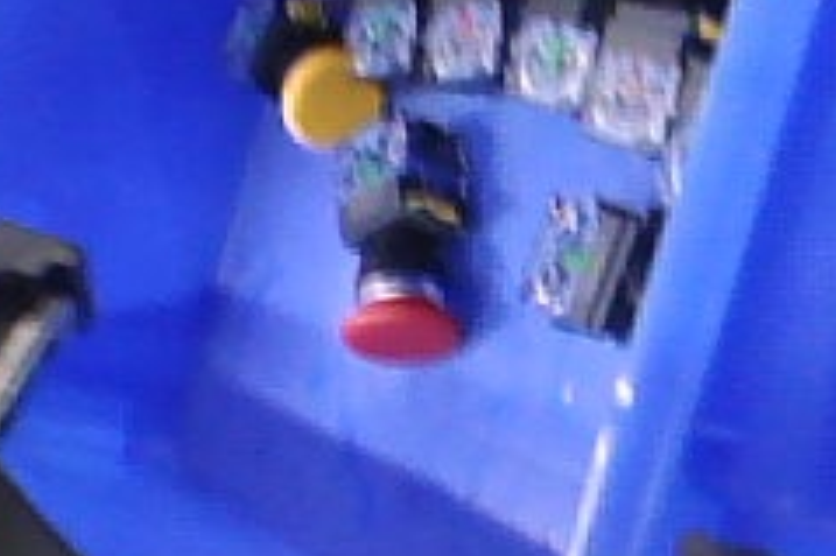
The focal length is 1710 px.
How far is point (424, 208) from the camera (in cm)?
53.3
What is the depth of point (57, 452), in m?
0.66
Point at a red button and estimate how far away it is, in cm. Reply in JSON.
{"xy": [400, 330], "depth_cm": 52.5}
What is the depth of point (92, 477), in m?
0.65
